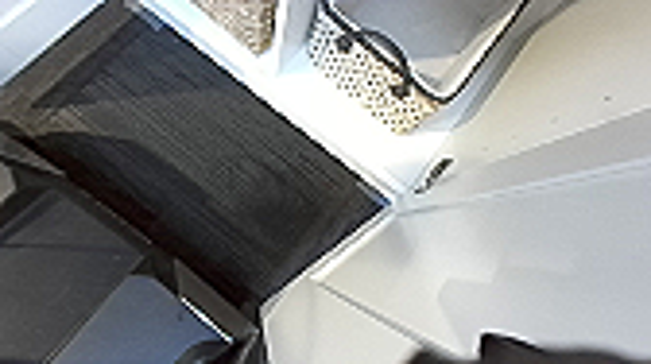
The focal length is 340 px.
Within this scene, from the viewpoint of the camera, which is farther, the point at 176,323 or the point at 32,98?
the point at 32,98

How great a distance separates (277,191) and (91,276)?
0.412 metres

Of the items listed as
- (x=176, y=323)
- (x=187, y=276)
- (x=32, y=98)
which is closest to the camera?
(x=176, y=323)

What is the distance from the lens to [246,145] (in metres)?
0.813

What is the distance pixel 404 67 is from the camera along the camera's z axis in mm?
604

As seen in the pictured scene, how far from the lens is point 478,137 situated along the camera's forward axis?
63.3 centimetres

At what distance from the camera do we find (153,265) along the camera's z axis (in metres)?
0.517

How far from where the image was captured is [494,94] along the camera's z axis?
2.366 feet

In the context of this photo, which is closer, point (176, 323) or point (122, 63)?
point (176, 323)

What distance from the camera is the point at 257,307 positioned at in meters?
0.762

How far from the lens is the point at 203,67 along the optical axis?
82.1 centimetres

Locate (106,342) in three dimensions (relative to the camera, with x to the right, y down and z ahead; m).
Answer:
(-0.281, 0.213, 0.447)

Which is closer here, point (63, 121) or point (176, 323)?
point (176, 323)

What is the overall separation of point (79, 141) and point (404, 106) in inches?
27.91

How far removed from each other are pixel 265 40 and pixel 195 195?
37.4 cm

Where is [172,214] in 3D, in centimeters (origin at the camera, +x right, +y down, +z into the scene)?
(-32.4, 7.0, 75.7)

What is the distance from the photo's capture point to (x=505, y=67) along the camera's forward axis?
773 millimetres

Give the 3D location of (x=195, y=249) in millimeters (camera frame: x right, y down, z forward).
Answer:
(-272, 148, 756)

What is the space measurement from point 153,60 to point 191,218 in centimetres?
39.1

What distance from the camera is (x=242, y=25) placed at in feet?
2.238

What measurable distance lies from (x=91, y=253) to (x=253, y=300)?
0.361m

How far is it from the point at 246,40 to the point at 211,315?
1.814ft

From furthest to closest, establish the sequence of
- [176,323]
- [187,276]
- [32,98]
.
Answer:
[32,98], [187,276], [176,323]
